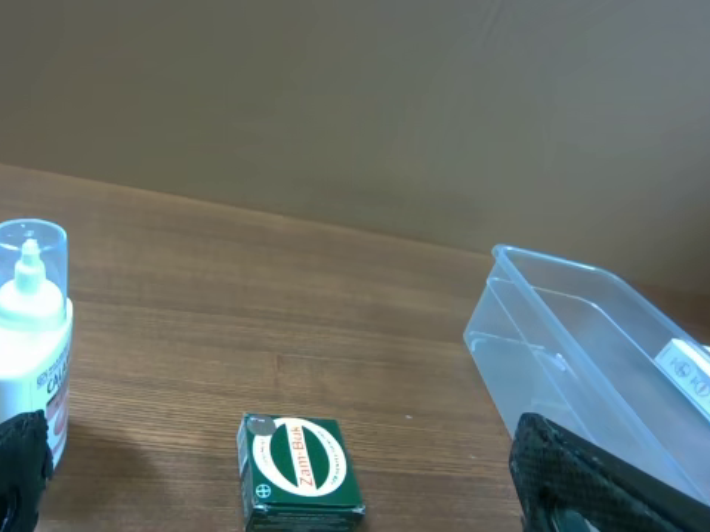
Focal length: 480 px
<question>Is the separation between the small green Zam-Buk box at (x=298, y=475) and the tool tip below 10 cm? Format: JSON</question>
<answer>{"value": false}</answer>
